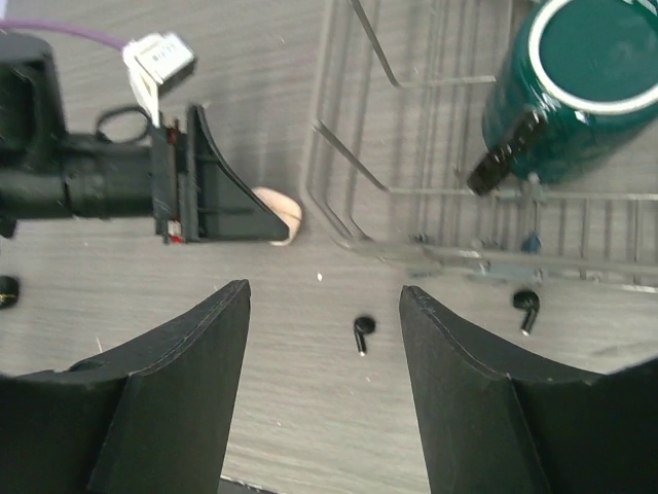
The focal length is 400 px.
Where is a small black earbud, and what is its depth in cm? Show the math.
Location: (526, 301)
Edge pixels: (526, 289), (526, 334)
Size in the image = 334 − 289 = 45 px
Actual size ≈ 3.3 cm
Depth = focal length × actual size ÷ size in the image = 400 × 3.3 ÷ 45 = 29.3 cm
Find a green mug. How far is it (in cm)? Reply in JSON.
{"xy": [574, 95], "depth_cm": 19.2}
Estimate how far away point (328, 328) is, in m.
0.353
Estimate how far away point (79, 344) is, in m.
0.463
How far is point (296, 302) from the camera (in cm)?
36.8
